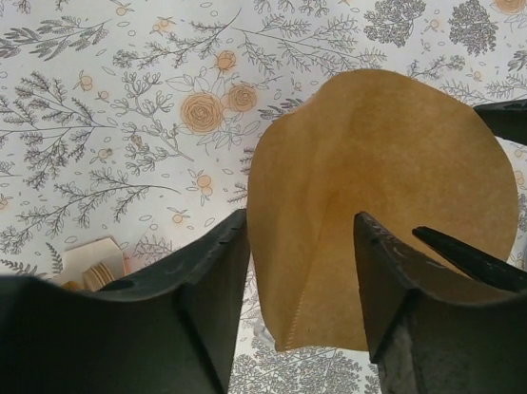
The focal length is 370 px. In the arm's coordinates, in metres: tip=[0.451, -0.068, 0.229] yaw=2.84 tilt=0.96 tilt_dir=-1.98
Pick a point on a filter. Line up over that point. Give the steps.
Filter: pixel (380, 178)
Where the gripper would land: (300, 218)
Error right in the picture ≈ 0.039 m
Error up in the picture ≈ 0.017 m
Picture right, in the arm's axes = (cos(yaw), sin(yaw)) = (cos(2.84), sin(2.84)) = (-0.955, 0.297)
Picture up, in the arm's axes = (-sin(yaw), cos(yaw)) = (-0.297, -0.955)
Move = error right * picture right + error up * picture up = 0.039 * (-0.955, 0.297) + 0.017 * (-0.297, -0.955) = (-0.042, -0.005) m
Target = tip + move = (0.451, -0.068) + (-0.042, -0.005) = (0.409, -0.073) m
Distance to move = sqrt((-0.042)^2 + (-0.005)^2) = 0.042 m
Already lined up (within 0.02 m)? 0.042 >= 0.02, so no
